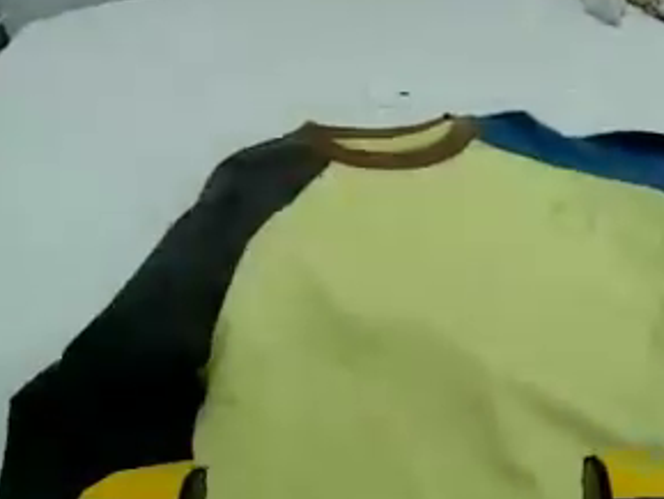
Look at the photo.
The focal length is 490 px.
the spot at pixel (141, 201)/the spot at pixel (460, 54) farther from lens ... spot at pixel (460, 54)
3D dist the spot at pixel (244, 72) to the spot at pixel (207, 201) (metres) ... 0.25
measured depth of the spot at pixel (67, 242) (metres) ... 0.27
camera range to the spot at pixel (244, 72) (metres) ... 0.47
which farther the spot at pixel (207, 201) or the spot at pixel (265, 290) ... spot at pixel (207, 201)
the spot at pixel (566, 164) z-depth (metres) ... 0.34
